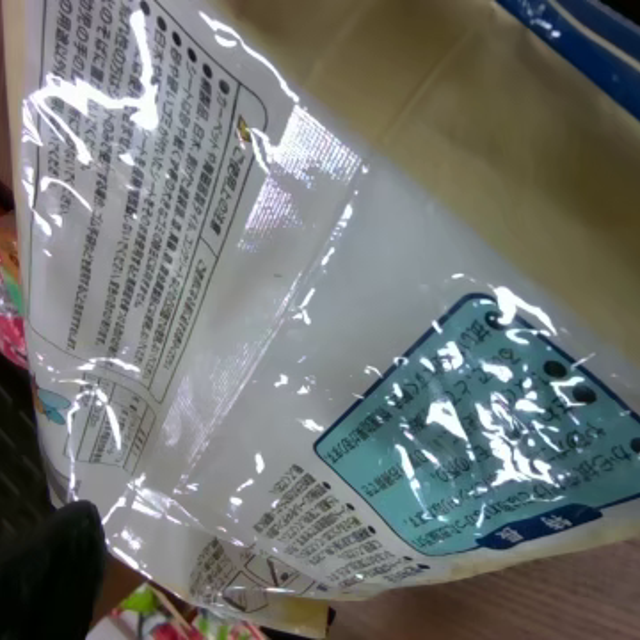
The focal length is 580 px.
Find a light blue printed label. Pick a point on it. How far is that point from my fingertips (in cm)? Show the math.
Where the fingertips would meet: at (380, 530), depth: about 9.5 cm
Light blue printed label: at (488, 447), depth: about 8.1 cm
Ahead = object depth - fingertip depth = 8.1 - 9.5 = -1.4 cm
Right of the fingertips: about 1.5 cm
Down from the fingertips: about -1.7 cm
Distance = sqrt(ahead^2 + right^2 + down^2) = sqrt((-1.4)^2 + 1.5^2 + (-1.7)^2) = 2.7 cm
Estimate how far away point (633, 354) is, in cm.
6.2
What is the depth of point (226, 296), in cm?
9.2
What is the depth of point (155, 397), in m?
0.12
